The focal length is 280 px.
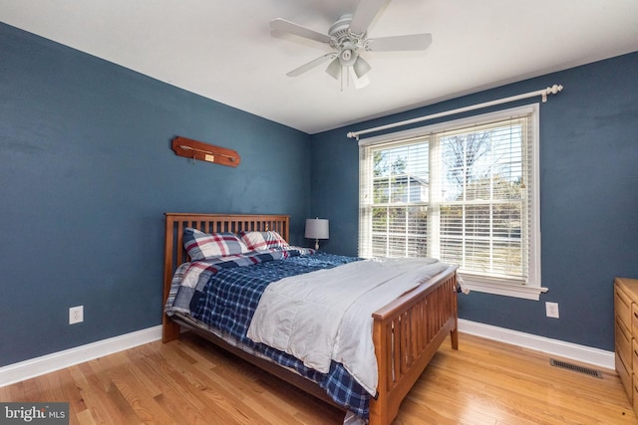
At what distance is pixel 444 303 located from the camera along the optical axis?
220cm

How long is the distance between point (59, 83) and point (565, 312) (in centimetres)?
453

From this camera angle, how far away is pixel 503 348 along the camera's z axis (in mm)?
2475

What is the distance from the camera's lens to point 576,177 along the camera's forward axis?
2.34 meters

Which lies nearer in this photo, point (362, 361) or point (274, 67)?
point (362, 361)

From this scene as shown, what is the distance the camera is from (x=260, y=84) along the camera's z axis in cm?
273

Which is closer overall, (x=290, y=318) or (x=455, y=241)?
(x=290, y=318)

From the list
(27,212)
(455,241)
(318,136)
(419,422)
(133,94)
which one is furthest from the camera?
(318,136)

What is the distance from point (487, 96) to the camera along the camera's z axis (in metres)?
2.78

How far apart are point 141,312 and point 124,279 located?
0.35 m

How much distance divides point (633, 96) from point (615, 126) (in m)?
0.25

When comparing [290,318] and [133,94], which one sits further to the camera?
[133,94]

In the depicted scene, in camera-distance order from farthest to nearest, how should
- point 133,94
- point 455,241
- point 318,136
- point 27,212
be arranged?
point 318,136, point 455,241, point 133,94, point 27,212

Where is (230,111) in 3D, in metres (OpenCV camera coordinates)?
(-1.05, -1.20, 3.28)

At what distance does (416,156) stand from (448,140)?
1.24 ft

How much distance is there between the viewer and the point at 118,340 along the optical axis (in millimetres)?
2373

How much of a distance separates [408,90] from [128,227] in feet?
9.84

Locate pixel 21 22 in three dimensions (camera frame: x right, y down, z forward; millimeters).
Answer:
(-2058, -1317, 1903)

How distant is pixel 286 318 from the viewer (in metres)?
1.60

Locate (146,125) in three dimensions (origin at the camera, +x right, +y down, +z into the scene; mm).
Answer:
(-1622, -813, 2580)

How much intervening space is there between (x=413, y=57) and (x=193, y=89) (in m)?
2.16

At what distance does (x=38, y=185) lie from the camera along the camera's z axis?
2027 mm

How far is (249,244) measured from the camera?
9.75ft
